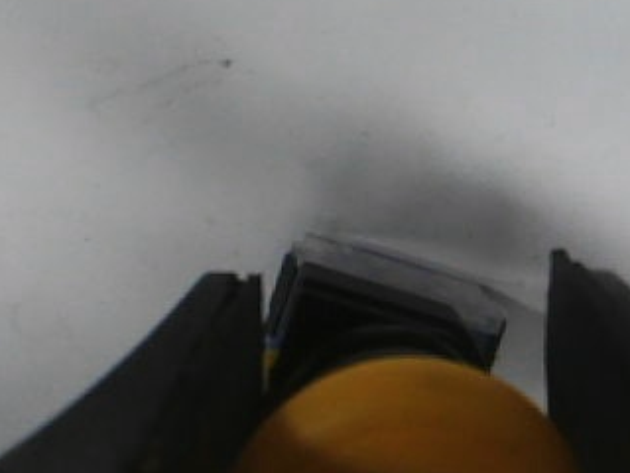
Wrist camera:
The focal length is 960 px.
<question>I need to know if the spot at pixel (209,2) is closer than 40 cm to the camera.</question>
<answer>yes</answer>
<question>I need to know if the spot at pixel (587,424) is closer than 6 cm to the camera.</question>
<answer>no</answer>
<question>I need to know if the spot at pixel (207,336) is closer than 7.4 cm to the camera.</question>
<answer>no</answer>
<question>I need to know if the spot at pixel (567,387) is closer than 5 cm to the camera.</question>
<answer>no</answer>
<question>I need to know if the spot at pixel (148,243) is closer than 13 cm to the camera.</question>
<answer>no</answer>
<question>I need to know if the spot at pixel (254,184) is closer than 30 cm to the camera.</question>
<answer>yes</answer>
